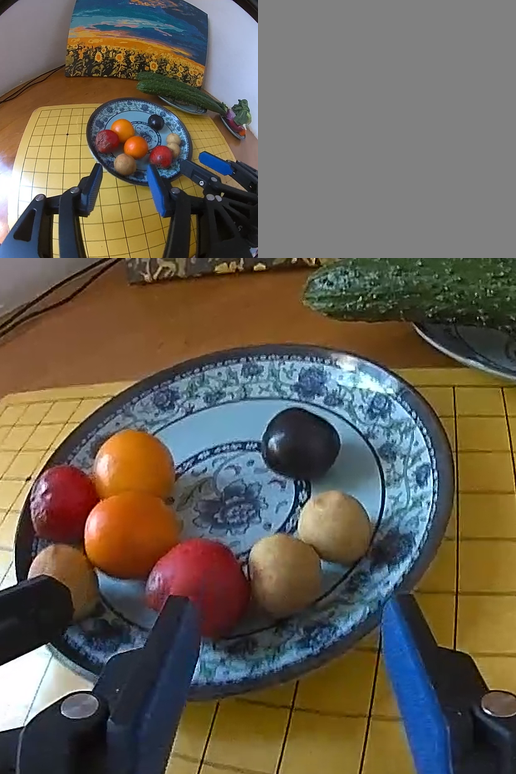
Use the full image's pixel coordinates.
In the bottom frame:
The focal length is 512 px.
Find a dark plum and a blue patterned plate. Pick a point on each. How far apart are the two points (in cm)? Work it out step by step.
Dark plum: pixel (303, 440), depth ≈ 18.8 cm
Blue patterned plate: pixel (402, 433), depth ≈ 19.9 cm
Difference in the image plane ≈ 4.0 cm
Depth difference = 19.9 - 18.8 = 1.1 cm
Total distance = √(difference in the image plane² + depth difference²) = √(4.0² + 1.1²) = 4.1 cm
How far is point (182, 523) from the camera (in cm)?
19.7
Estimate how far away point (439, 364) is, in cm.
25.1
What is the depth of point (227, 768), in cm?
13.3
